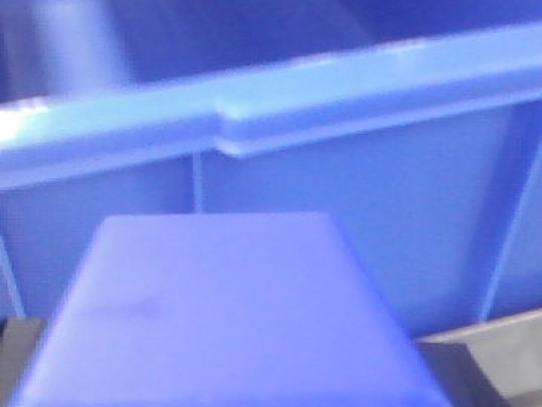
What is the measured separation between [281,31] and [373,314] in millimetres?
542

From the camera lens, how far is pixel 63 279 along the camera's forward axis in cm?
25.3

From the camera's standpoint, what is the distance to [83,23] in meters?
0.614

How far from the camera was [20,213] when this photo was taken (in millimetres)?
222

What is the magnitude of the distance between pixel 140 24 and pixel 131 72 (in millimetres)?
73

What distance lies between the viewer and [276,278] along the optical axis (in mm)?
95

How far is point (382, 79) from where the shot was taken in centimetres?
23.6

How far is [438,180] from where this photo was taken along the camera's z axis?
0.282 metres

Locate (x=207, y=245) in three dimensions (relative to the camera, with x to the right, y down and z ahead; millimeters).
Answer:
(-9, 6, 103)

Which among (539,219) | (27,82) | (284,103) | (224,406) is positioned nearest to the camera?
(224,406)

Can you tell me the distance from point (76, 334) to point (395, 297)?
269 mm

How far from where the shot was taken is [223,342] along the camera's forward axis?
0.081 metres

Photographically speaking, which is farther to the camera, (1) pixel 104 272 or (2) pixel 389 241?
(2) pixel 389 241

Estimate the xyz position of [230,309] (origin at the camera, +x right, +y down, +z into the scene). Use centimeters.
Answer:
(-0.5, 1.3, 8.7)

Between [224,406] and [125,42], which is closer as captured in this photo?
[224,406]

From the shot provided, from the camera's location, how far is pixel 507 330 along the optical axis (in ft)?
1.214

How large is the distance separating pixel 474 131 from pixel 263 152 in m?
0.081

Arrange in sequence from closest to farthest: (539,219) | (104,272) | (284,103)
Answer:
(104,272) → (284,103) → (539,219)

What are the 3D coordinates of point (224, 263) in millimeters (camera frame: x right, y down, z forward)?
(-6, 8, 98)

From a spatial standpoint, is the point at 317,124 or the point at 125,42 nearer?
the point at 317,124

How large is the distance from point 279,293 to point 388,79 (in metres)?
0.156

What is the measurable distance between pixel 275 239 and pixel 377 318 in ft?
0.074

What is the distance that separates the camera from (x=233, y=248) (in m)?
0.102
